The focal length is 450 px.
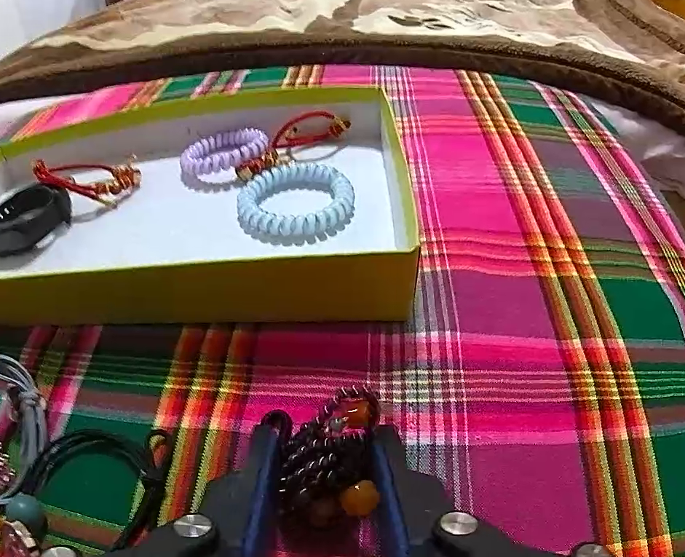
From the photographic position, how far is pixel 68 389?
5.63 inches

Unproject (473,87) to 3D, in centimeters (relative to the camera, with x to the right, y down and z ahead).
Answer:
(10.4, -15.4, 32.4)

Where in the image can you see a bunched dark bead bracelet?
(332, 457)

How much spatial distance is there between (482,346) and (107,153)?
0.257 meters

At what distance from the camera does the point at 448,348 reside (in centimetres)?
15.3

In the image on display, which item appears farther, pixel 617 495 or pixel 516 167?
pixel 516 167

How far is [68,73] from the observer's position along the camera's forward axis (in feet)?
1.704

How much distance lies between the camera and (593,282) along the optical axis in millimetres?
175

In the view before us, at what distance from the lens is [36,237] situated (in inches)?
7.70

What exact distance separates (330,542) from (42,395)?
12.0cm

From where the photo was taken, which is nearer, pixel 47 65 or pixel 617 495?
pixel 617 495

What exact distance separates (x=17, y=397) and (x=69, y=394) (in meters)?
0.021

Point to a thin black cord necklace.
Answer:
(106, 457)

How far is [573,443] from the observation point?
0.411 feet

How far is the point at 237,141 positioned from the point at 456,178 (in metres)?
0.129

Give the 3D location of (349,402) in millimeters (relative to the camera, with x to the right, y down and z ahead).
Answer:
(2, 33, 117)

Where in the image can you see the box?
(147, 295)

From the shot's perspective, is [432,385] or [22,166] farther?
[22,166]

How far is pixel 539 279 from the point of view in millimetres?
176

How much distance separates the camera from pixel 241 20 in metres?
0.785
